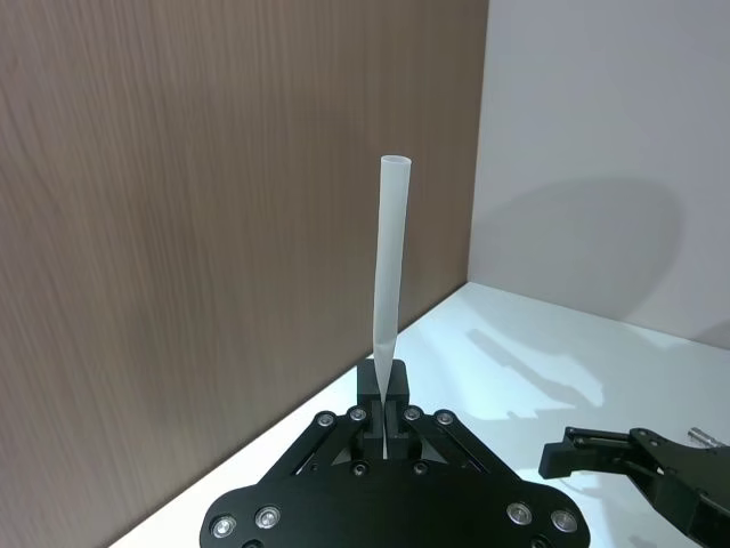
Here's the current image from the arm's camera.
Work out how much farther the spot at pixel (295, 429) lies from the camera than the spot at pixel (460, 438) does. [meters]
Approximately 0.379 meters.
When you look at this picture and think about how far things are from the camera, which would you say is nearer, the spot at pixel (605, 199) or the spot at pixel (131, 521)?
The spot at pixel (131, 521).
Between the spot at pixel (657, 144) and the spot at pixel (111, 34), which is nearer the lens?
The spot at pixel (111, 34).
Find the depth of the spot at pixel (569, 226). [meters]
Approximately 0.724 meters.
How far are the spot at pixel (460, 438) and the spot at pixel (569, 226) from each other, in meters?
Approximately 0.661 meters.
